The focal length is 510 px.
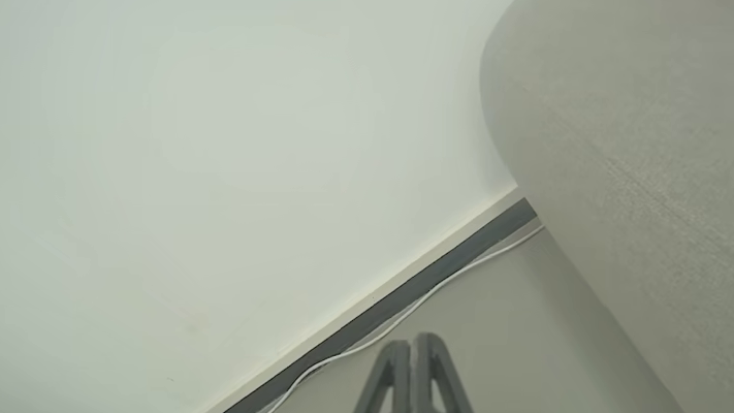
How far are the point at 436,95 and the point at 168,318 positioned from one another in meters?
0.555

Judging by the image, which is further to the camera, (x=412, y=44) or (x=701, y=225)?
(x=412, y=44)

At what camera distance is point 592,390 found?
1.797 feet

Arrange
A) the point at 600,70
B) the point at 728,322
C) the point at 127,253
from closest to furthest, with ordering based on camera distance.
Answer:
the point at 728,322 → the point at 600,70 → the point at 127,253

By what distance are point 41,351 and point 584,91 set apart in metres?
0.906

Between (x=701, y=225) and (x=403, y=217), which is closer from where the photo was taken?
(x=701, y=225)

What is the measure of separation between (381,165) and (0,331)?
25.93 inches

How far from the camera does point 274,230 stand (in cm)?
80.0

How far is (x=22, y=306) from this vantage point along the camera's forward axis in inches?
31.74

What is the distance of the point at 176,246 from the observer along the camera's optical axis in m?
0.792

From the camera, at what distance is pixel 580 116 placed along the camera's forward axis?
33.3 cm

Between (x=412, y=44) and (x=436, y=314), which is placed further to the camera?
(x=436, y=314)

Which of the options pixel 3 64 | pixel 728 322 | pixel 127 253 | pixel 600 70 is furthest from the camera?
pixel 127 253

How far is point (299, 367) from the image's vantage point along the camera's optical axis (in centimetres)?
92.5

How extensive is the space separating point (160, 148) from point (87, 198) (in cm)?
13.1

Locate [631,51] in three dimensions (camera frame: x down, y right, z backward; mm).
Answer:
(-93, 159, -317)

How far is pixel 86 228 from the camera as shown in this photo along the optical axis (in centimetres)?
76.2

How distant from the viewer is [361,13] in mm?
674

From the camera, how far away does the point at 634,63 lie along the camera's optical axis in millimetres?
308

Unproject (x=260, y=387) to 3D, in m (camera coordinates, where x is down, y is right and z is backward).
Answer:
(0.343, -0.205, -0.943)

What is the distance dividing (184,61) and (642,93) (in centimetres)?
54.9

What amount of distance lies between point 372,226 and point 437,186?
0.119 meters

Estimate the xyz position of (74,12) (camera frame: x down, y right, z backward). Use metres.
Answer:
(-0.212, -0.326, -0.640)
